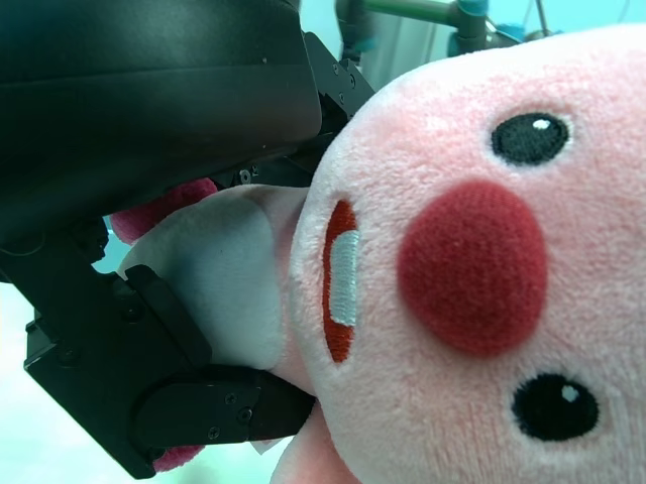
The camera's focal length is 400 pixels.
Out of the point at x=199, y=309 and the point at x=29, y=437, the one further from the camera is the point at x=29, y=437.
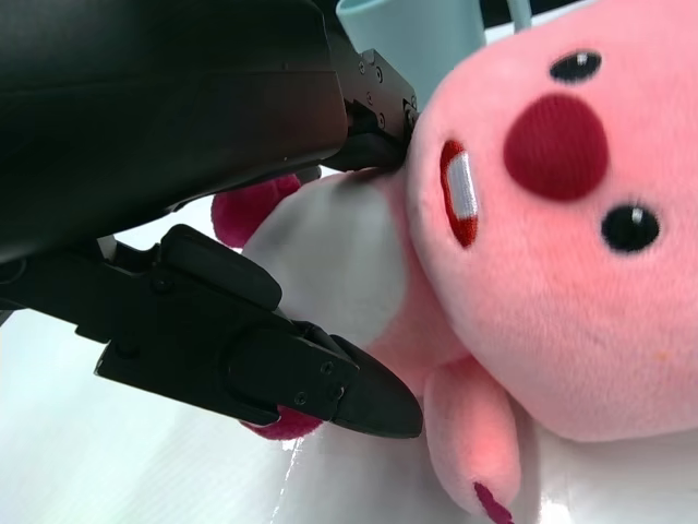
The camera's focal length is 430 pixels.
Out of the point at x=10, y=428 and the point at x=24, y=138, the one further from the camera is the point at x=10, y=428.
